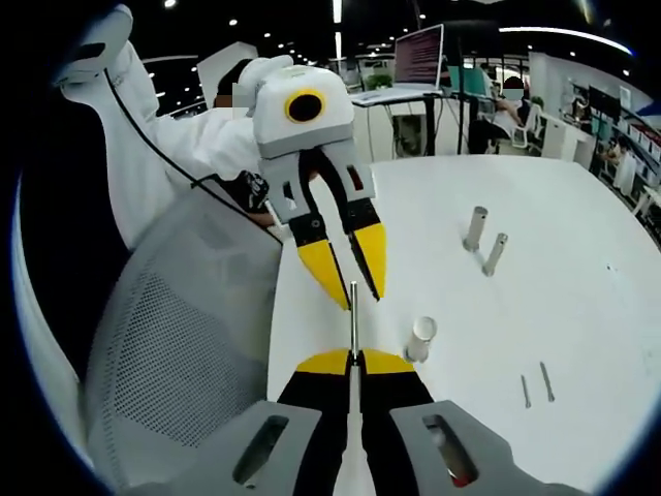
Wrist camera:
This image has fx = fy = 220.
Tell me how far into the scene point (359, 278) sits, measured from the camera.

0.278 metres

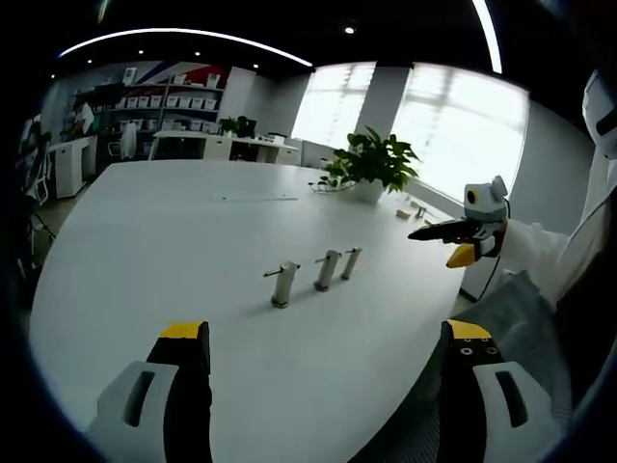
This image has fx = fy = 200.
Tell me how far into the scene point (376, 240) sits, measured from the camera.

0.567 metres

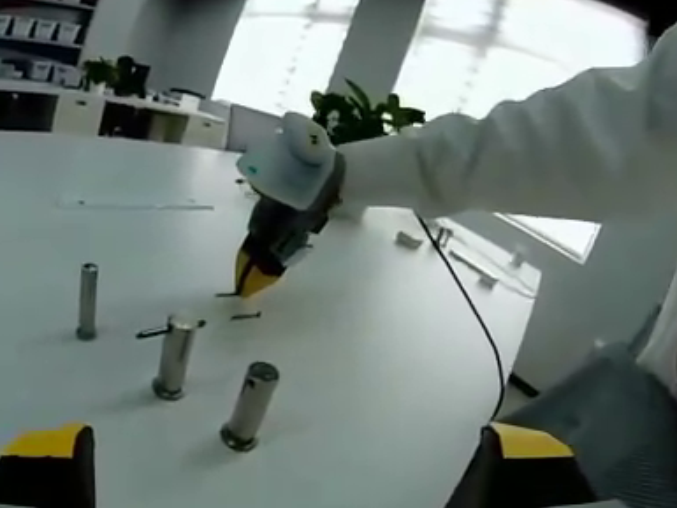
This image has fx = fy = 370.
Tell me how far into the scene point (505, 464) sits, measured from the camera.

0.083 metres

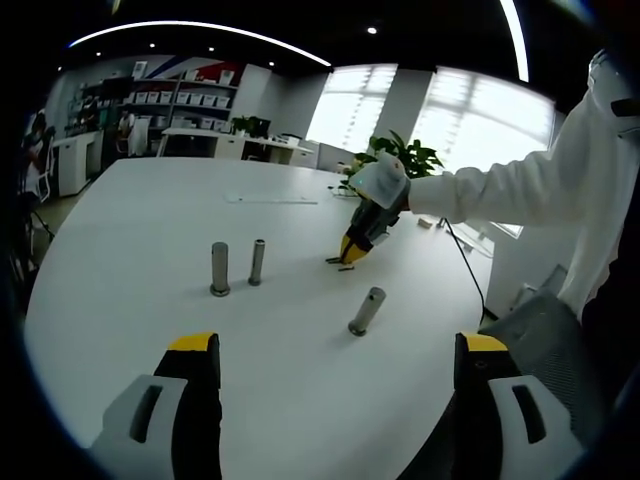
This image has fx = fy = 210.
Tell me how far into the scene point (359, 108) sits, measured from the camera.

3.105 metres

